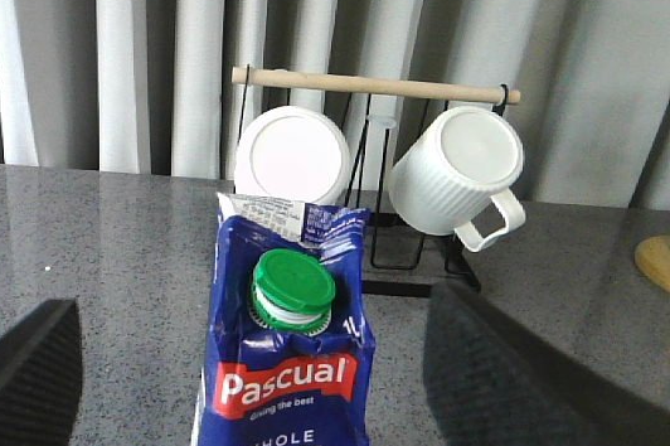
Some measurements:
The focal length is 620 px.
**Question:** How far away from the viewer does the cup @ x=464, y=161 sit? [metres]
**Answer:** About 0.465 metres.

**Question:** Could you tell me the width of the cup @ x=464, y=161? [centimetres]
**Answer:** About 9.8 centimetres.

